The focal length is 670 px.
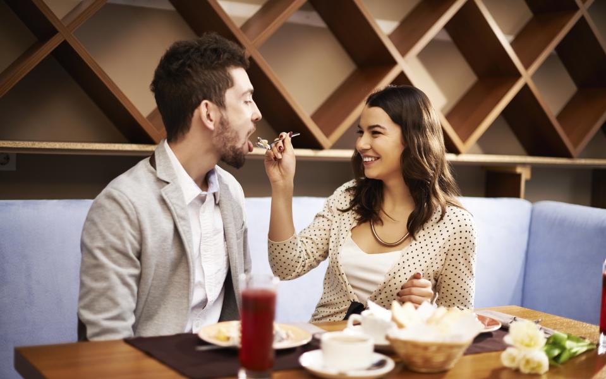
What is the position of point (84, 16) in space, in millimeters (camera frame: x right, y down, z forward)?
(-669, -530, 2059)

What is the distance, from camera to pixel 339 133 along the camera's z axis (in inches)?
100

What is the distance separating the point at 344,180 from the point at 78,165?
1.14 metres

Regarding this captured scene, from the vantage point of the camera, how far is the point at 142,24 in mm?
2422

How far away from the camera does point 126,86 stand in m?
2.40

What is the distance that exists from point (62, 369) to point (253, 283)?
331 millimetres

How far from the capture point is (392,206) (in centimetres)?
197

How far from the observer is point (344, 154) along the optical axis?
261 cm

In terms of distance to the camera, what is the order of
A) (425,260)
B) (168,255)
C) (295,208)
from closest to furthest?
(168,255), (425,260), (295,208)

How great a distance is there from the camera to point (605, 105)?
3.29m

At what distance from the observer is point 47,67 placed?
89.0 inches

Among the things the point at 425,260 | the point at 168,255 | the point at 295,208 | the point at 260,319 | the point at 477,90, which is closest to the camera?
the point at 260,319

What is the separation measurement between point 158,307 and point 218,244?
25 cm

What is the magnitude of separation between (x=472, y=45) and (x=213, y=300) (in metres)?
1.94

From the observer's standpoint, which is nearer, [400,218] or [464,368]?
[464,368]

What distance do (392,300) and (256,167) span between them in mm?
1061

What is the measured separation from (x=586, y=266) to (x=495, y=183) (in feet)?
2.62

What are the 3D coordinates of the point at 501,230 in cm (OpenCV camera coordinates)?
(81, 17, 275)

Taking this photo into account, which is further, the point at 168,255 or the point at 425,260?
the point at 425,260

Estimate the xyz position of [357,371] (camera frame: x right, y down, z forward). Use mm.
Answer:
(84, 280, 1031)

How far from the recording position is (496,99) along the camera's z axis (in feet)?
9.68

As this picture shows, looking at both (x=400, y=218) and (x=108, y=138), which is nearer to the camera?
(x=400, y=218)

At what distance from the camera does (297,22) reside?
2.75 meters
